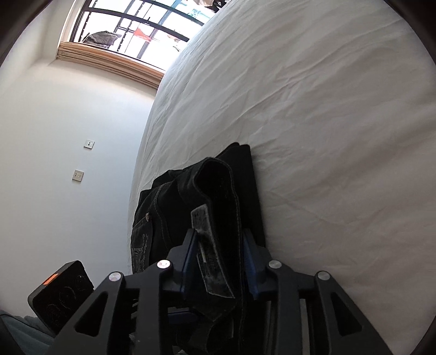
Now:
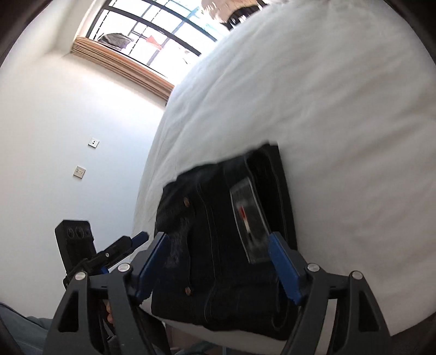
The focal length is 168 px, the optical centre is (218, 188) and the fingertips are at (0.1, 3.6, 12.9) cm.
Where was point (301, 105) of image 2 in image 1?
[282, 85]
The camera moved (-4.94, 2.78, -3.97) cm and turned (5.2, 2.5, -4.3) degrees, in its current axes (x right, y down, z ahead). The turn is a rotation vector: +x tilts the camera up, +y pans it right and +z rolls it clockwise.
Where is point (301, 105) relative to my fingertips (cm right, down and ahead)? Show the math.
In image 1: (282, 85)
Lens distortion: too large to triangulate
Depth by eye ~ 19.6 cm
Right of the camera ~ 11.8 cm
Down from the camera ~ -11.8 cm
From the fingertips = (right, down, depth) - fingertips = (11.8, -11.8, 19.6) - (0.1, 3.6, 12.9) = (11.7, -15.4, 6.7) cm
If I closed now, would that point be between the fingertips? no
